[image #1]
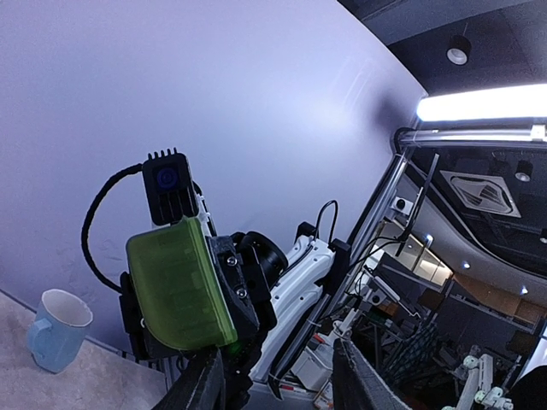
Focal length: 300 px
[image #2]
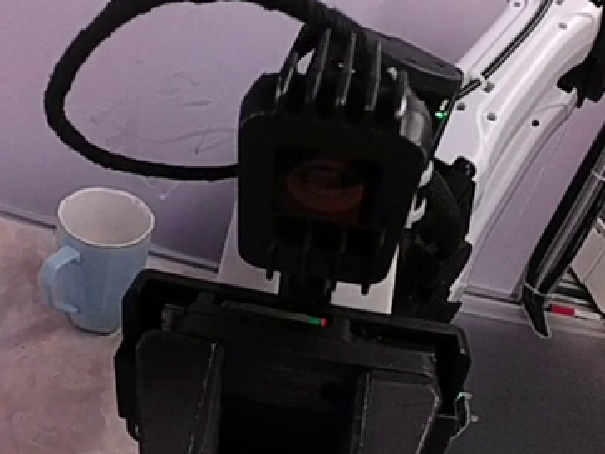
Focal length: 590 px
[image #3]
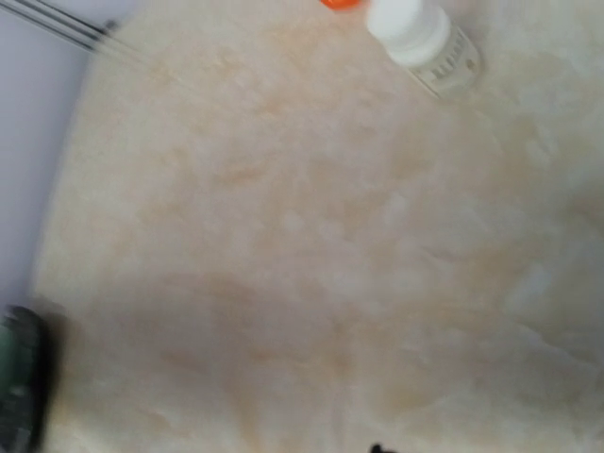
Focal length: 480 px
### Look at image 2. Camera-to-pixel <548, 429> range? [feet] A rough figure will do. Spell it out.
two feet

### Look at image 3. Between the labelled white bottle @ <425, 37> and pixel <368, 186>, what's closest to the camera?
the labelled white bottle @ <425, 37>

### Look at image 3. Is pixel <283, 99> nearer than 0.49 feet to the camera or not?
no

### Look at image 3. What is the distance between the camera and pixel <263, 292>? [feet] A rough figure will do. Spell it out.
one foot

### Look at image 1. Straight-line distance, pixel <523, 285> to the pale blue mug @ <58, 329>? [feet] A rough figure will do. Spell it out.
twenty-one feet

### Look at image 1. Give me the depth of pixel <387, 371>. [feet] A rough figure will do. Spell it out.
nine feet

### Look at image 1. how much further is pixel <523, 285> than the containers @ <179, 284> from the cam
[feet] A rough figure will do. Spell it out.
thirteen feet

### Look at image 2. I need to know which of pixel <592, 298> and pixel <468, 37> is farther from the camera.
pixel <592, 298>

